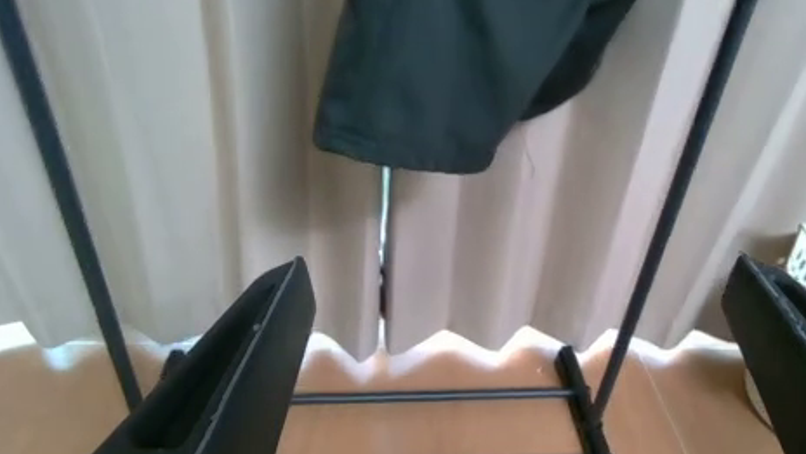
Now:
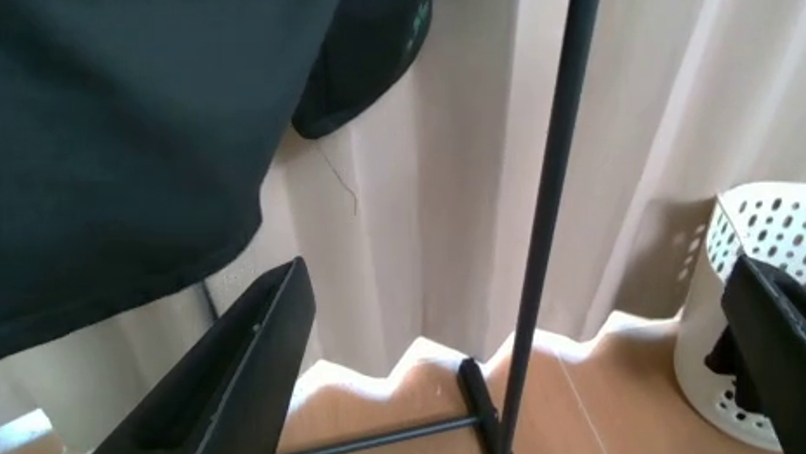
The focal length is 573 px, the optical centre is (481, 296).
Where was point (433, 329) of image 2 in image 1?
[541, 316]
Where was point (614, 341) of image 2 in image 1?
[690, 357]
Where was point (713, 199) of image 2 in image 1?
[795, 234]
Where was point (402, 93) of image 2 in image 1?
[562, 115]
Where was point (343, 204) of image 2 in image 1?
[505, 188]
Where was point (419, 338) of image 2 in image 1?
[526, 326]
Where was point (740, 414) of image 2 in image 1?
hidden
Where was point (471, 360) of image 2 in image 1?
[569, 348]
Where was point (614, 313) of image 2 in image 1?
[693, 332]
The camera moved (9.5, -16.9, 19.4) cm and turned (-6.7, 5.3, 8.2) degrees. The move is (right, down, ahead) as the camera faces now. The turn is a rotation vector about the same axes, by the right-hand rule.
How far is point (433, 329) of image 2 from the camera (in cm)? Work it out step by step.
Same point in image 1: (541, 316)
Lens distortion: small
Without the rotation = (541, 316) rotated by (6.7, -5.3, -8.2) degrees = (485, 244)
Shift in y = 244 - 329 = -85 px
Pixels from centre = 244 - 296 = -52 px
Depth = (focal length × move down - pixels from centre × move ahead) / shift = (573 × (-16.9) - (-52) × 19.4) / (-85) = (-9683.7 - (-1008.8)) / (-85) = -8674.9 / (-85) = 102.1 cm
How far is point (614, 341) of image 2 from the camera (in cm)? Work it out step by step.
Same point in image 1: (690, 357)
Lens distortion: small
Without the rotation = (690, 357) rotated by (6.7, -5.3, -8.2) degrees = (633, 263)
Shift in y = 263 - 341 = -78 px
Pixels from centre = 263 - 296 = -33 px
Depth = (focal length × move down - pixels from centre × move ahead) / shift = (573 × (-16.9) - (-33) × 19.4) / (-78) = (-9683.7 - (-640.2)) / (-78) = -9043.5 / (-78) = 115.9 cm
